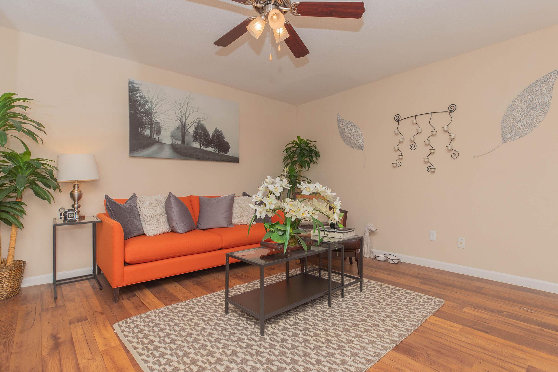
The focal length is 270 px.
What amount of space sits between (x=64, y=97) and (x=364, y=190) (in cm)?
406

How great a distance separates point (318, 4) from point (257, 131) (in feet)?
10.1

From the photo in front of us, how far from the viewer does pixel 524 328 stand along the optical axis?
1.96 metres

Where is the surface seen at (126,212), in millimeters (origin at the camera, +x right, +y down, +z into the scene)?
(-1597, 279, 2836)

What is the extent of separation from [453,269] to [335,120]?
9.15 ft

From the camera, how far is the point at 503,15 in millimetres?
2502

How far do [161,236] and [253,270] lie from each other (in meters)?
1.13

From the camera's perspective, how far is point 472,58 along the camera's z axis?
319 centimetres

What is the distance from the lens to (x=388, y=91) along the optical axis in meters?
3.96

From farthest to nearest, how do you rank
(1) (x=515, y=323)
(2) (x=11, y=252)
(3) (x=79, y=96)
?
(3) (x=79, y=96)
(2) (x=11, y=252)
(1) (x=515, y=323)

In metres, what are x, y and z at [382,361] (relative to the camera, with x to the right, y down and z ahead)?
(0.60, 1.03, 1.58)

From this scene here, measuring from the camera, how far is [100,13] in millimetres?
2477

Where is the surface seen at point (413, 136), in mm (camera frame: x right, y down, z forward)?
(1836, -675, 3688)

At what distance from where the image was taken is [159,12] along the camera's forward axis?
2477 millimetres

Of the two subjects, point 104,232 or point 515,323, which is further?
point 104,232

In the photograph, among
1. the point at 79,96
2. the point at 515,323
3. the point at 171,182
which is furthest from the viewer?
the point at 171,182

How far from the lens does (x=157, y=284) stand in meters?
2.85

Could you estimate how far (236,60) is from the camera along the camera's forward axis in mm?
3422

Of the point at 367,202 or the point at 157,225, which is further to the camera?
the point at 367,202

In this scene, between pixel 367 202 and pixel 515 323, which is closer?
pixel 515 323

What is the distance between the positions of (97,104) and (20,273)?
1.93m

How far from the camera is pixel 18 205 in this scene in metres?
2.55

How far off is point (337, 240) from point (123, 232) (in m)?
2.02
